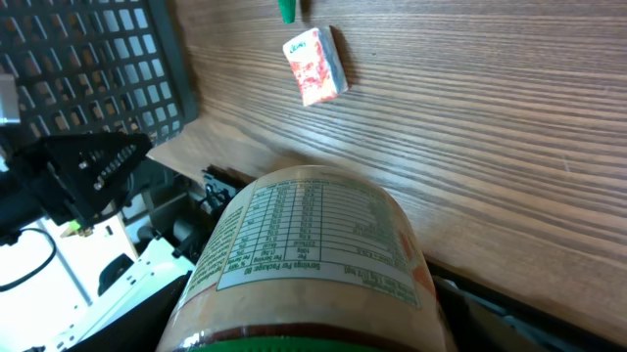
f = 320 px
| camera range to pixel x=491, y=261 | 33.1 cm |
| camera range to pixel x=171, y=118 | 53.4 cm |
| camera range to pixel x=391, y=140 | 34.7 cm |
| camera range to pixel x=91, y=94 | 43.3 cm |
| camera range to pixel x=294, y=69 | 35.9 cm |
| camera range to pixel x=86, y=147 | 28.1 cm |
